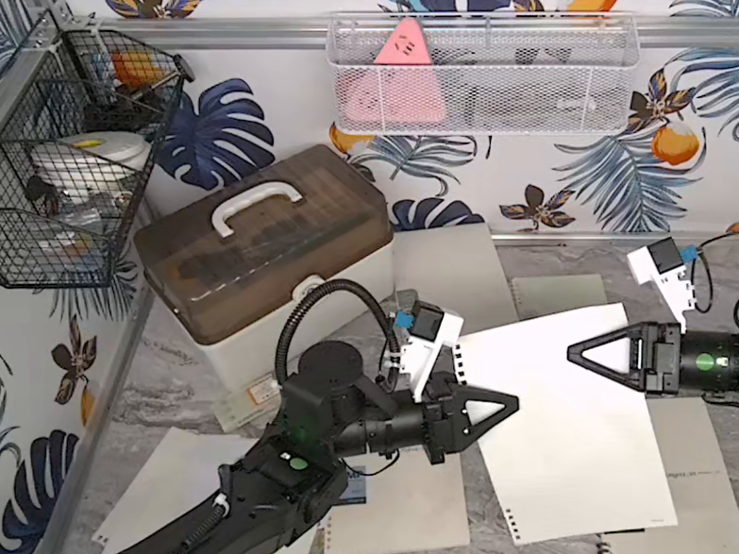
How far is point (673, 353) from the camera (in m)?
0.62
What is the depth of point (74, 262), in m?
0.77
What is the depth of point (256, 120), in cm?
109.7
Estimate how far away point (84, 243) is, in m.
0.84
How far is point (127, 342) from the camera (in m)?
1.15
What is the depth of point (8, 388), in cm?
86.5
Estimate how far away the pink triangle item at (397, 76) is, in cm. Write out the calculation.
Edge pixels: (397, 26), (397, 125)
True size ≈ 12.3 cm
Size in the image = 125 − 26 = 99 px
Focal length ≈ 700 px
Depth = focal length × true size / size in the image = 700 × 12.3 / 99 = 87.0 cm
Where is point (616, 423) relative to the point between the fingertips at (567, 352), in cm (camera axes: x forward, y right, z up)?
-0.6, 4.7, -6.8
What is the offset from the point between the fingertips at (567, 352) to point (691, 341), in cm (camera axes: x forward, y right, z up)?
-4.2, 10.7, 1.2
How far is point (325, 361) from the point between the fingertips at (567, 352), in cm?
23.5
